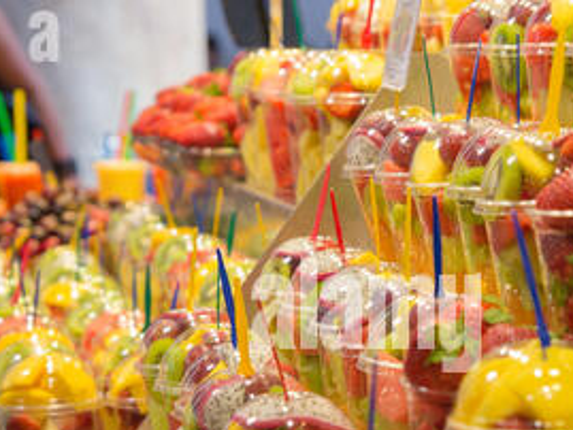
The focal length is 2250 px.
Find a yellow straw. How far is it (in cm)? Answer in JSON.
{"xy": [241, 328], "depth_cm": 151.2}
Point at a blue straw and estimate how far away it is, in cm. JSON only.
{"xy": [531, 284], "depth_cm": 121.5}
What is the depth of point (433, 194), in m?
1.597
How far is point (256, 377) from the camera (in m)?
1.526
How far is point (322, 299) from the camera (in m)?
1.631
